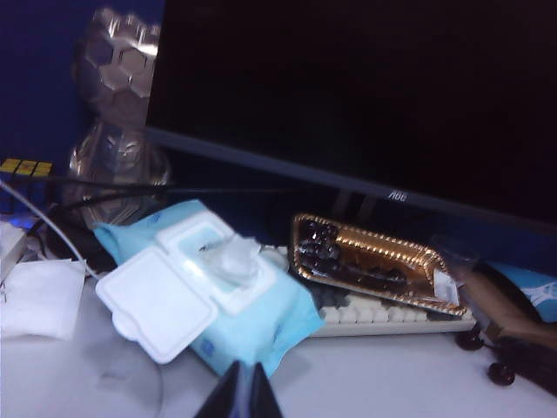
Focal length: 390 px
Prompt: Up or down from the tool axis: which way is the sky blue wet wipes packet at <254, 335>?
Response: down

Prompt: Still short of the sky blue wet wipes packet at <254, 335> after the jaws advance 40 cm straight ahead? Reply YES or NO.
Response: NO

